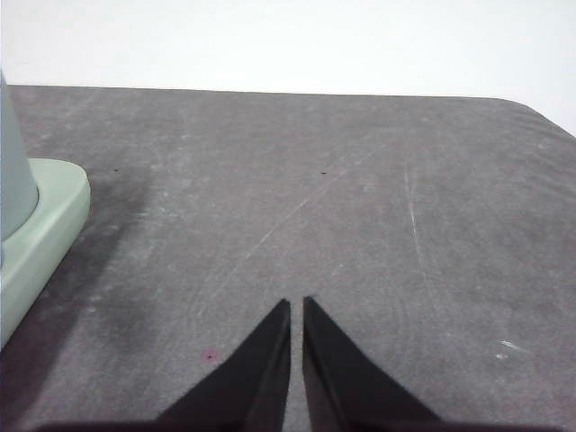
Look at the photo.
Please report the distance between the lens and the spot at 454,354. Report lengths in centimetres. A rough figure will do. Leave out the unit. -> 26
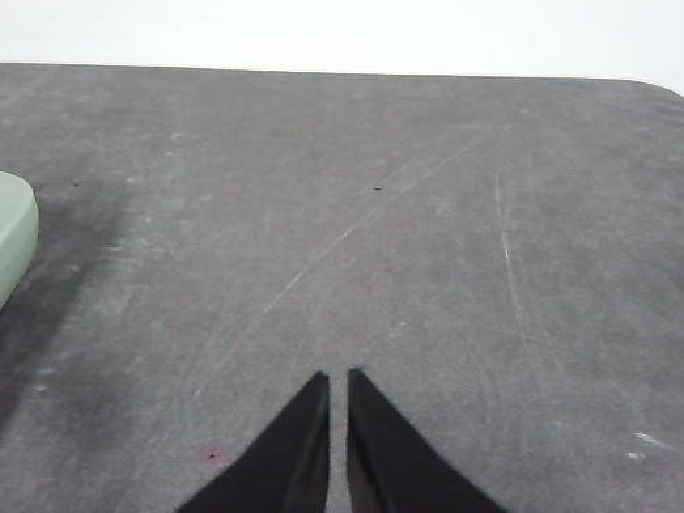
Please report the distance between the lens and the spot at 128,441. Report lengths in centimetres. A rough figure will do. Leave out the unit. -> 25
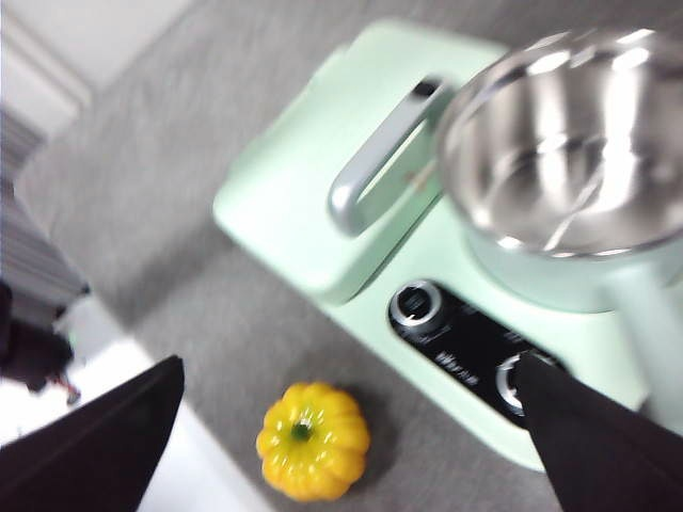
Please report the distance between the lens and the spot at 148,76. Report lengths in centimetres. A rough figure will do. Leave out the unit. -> 73
